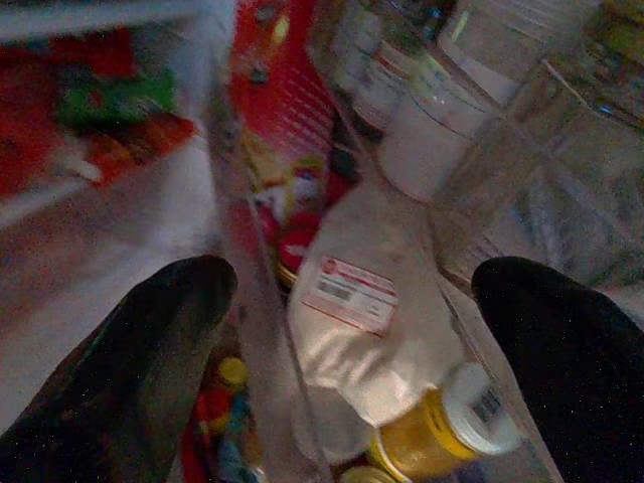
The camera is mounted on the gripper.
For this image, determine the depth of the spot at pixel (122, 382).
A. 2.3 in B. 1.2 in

A

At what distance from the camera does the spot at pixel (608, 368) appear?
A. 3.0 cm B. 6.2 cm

B

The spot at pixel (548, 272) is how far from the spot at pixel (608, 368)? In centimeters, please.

2.4 cm.

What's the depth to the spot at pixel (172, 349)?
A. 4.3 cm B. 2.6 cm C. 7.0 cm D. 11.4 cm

C

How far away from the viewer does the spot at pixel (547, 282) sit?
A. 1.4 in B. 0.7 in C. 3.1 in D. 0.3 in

C

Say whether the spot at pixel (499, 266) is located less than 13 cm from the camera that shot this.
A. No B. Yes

B

